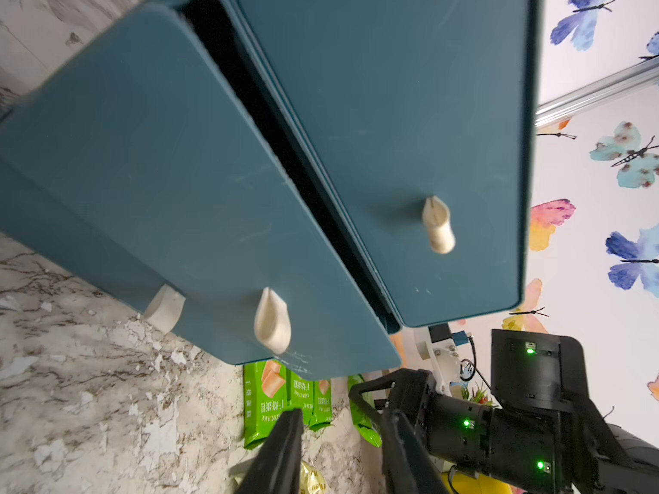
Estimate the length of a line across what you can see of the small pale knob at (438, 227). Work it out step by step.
Physical size: about 2.2 cm
Endpoints: (432, 195), (443, 253)
Apparent size = sqrt((443 - 432)^2 + (253 - 195)^2) = 59 px
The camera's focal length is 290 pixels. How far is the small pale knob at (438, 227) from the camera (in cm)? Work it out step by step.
Distance from the camera = focal length * physical size / apparent size = 290 * 2.2 / 59 = 10.8 cm
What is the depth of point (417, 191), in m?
0.116
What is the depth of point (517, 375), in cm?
22.8
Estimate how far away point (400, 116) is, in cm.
9.4
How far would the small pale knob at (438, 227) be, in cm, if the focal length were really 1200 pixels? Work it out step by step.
Distance from the camera = focal length * physical size / apparent size = 1200 * 2.2 / 59 = 44.7 cm
